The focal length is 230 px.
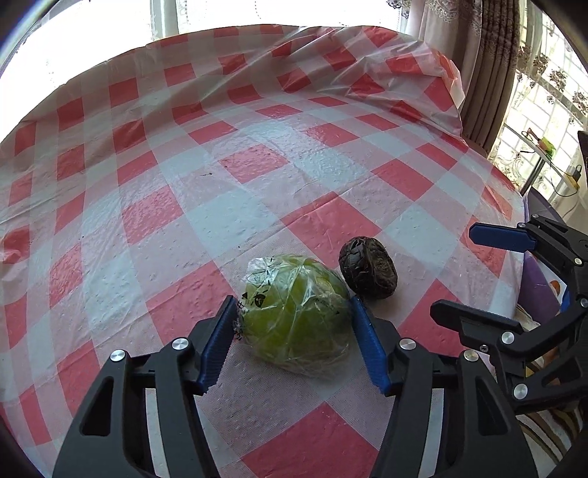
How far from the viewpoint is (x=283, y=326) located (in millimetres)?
94

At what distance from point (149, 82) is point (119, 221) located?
0.312 metres

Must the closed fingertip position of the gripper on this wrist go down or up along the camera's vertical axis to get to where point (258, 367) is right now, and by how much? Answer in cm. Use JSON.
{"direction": "down", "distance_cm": 3.1}

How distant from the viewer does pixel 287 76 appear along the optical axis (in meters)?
0.381

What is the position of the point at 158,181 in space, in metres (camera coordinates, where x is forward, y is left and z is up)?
(0.200, 0.143, 0.065)

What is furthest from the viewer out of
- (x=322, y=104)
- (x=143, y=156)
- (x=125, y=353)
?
(x=322, y=104)

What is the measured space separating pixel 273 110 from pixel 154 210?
25.0cm

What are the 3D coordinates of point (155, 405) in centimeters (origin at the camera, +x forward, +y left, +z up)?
(8.5, 7.9, -9.2)

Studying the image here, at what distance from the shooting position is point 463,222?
17.9 centimetres

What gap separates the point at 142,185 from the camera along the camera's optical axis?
197 mm

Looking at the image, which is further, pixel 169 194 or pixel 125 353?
pixel 169 194

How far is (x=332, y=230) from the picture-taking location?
16.4 cm

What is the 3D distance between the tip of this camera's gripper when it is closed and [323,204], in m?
0.087

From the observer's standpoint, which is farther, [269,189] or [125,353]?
[269,189]

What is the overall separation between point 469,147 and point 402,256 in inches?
12.74

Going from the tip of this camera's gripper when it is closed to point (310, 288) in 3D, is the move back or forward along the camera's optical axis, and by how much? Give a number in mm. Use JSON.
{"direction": "back", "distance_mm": 33}

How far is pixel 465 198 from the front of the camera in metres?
0.204

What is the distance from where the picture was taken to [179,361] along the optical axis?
65mm

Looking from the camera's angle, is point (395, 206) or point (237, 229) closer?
point (237, 229)

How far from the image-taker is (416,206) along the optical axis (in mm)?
187

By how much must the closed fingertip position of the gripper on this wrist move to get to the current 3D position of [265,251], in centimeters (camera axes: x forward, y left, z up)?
(2.1, 2.0, 3.0)

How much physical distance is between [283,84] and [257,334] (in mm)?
471

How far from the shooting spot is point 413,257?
15.2 cm

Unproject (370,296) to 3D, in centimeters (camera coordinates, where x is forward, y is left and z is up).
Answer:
(11.9, -4.2, -2.9)

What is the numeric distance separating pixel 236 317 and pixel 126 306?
0.087 m

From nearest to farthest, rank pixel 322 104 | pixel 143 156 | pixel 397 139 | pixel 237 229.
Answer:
pixel 237 229 < pixel 143 156 < pixel 397 139 < pixel 322 104

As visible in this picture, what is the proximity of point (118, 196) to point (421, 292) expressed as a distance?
297mm
